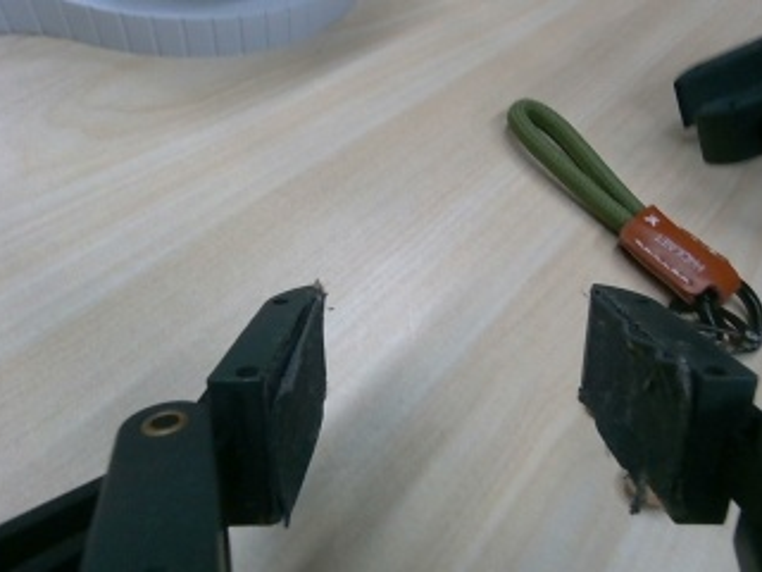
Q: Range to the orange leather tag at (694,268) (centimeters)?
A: Approximately 16.6 cm
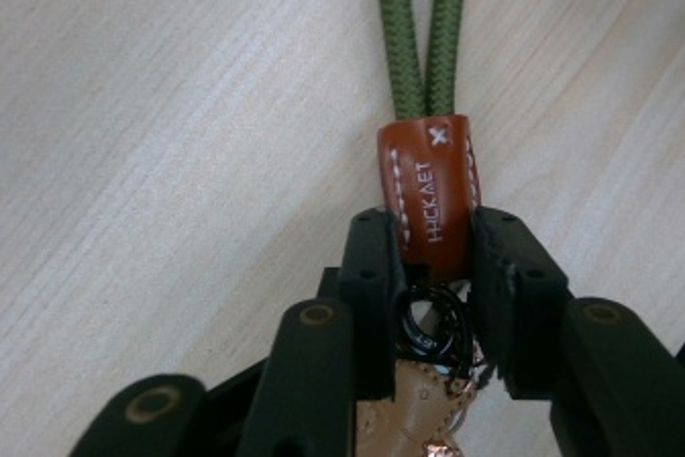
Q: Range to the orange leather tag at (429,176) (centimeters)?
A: Approximately 8.5 cm
